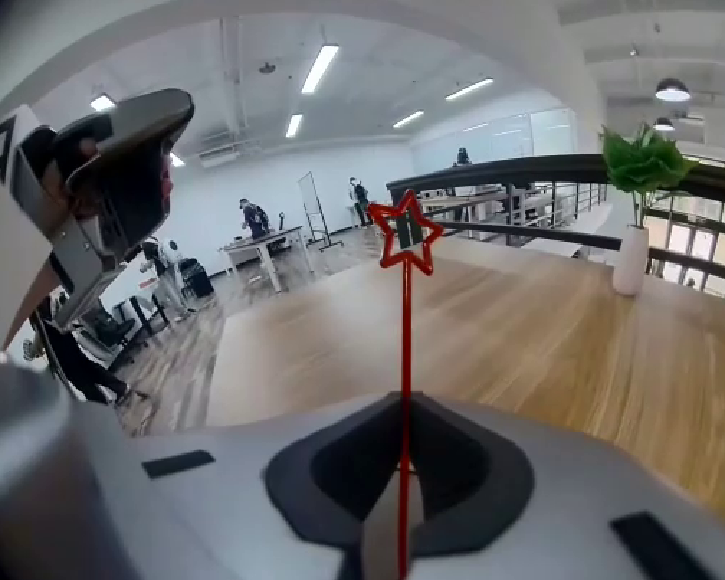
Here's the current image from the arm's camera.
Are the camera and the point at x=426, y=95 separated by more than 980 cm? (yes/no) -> No
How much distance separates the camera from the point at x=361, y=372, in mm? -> About 312 mm
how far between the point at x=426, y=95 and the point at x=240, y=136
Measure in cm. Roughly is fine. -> About 505 cm
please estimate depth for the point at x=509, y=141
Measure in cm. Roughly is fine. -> About 385 cm
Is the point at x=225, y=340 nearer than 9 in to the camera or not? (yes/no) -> No
